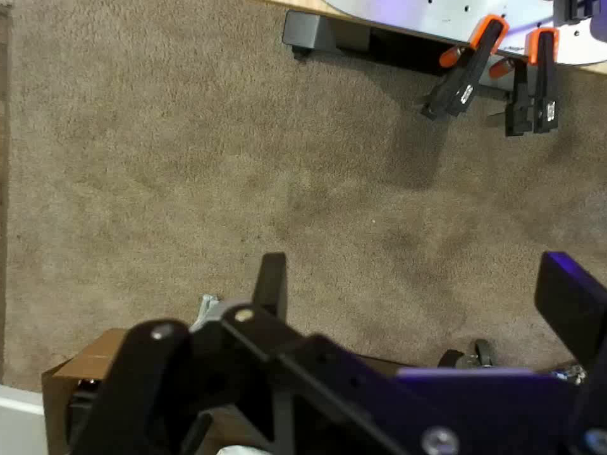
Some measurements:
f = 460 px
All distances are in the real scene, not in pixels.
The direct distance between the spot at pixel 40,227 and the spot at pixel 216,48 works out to 68 cm.
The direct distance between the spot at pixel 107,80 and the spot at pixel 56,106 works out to 15 cm.
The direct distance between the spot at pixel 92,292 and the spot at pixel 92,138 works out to 42 cm.
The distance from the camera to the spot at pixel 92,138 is 120 cm.
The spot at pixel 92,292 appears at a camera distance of 131 cm.
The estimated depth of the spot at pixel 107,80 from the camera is 116 cm.
